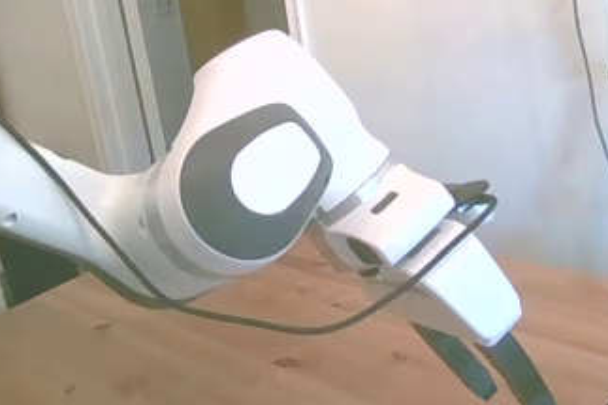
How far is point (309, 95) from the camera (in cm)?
50.7
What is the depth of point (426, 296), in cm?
50.7
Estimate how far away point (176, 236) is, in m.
0.446
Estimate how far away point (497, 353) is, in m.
0.509
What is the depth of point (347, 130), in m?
0.517
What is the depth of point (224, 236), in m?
0.431
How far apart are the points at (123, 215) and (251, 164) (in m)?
0.117
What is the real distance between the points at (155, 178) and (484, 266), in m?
0.217
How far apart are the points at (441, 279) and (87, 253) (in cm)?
23.9
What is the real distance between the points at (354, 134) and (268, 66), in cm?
7.8
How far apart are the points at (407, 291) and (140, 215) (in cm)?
19.7
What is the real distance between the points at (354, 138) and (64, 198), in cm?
20.0
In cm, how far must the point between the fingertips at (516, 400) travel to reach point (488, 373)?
4.2
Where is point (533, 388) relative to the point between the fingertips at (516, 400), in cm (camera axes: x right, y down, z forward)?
0.0, -2.8, -5.2
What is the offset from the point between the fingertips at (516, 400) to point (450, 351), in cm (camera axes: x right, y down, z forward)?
-4.7, -2.8, 3.1
